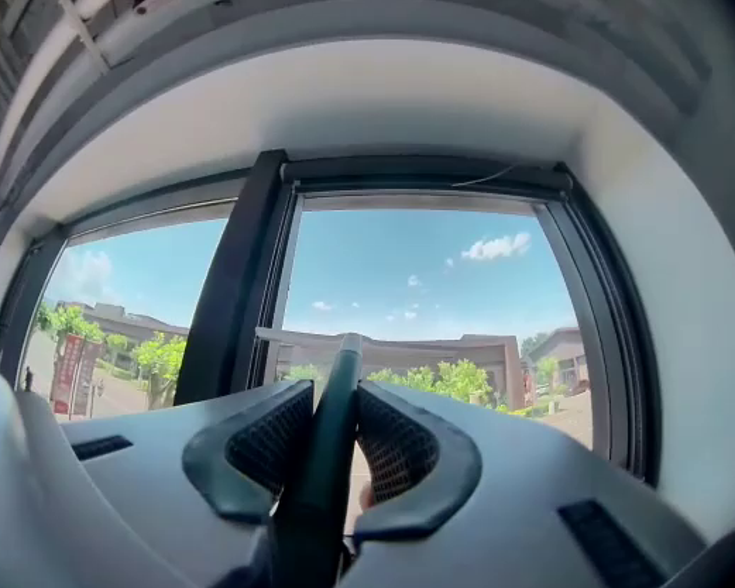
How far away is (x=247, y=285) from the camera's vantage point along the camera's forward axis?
0.343m

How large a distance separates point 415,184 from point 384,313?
0.313 meters

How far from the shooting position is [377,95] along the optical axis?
0.377 metres

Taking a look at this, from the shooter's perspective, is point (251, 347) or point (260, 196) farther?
point (260, 196)

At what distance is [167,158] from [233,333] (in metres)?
0.659

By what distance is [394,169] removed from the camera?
46.1 centimetres

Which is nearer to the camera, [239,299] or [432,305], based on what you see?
[239,299]

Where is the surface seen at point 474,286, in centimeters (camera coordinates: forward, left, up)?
(45.9, -23.9, 1.3)

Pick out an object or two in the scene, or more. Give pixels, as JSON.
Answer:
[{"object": "blade", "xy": [302, 337]}, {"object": "handle", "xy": [323, 461]}]

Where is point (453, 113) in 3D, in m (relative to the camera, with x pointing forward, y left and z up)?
(0.418, -0.232, 0.441)

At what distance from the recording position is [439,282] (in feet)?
1.507

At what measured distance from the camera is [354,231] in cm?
49.5

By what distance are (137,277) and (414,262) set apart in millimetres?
841

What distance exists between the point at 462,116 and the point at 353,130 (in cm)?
28.4

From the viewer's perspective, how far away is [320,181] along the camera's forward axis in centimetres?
46.7

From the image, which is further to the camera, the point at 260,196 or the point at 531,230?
the point at 531,230

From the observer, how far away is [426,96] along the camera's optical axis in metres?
0.381

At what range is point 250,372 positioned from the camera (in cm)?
30.1
